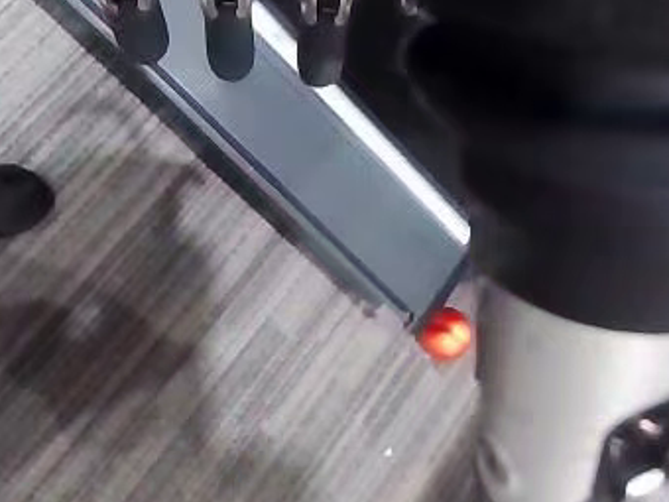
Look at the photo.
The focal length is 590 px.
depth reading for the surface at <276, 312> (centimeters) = 66
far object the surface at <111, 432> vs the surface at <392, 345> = surface at <392, 345>
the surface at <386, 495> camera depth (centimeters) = 72
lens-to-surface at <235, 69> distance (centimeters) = 18
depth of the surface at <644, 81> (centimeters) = 8
